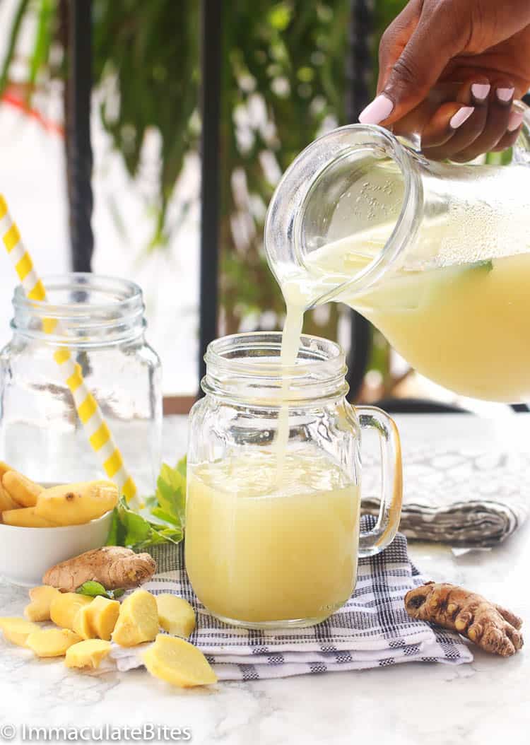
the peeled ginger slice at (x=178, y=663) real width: 2.0cm
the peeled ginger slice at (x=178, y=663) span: 3.3cm
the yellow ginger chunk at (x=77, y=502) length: 4.0cm
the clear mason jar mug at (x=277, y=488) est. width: 9.9cm
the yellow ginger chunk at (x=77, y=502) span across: 2.0cm
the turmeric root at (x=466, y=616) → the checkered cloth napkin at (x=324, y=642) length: 6.6cm
